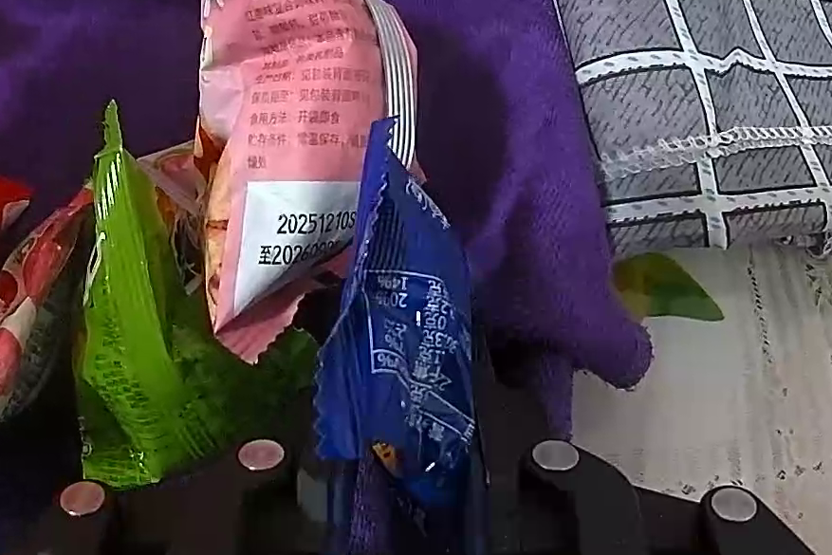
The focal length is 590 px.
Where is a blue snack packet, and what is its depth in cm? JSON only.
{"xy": [392, 369], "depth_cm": 8.8}
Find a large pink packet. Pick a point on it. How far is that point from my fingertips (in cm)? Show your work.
Where the fingertips would meet: at (417, 355), depth ≈ 12.9 cm
Large pink packet: at (307, 56), depth ≈ 10.8 cm
Forward = object depth - fingertip depth = 10.8 - 12.9 = -2.1 cm
Right of the fingertips ≈ -2.1 cm
Down from the fingertips ≈ -6.3 cm
Straight-line distance = √(forward² + right² + down²) = √((-2.1)² + (-2.1)² + (-6.3)²) = 7.0 cm
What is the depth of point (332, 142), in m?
0.108
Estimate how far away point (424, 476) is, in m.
0.084
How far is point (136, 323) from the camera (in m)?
0.097
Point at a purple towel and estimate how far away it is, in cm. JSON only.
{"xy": [86, 22], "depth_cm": 20.7}
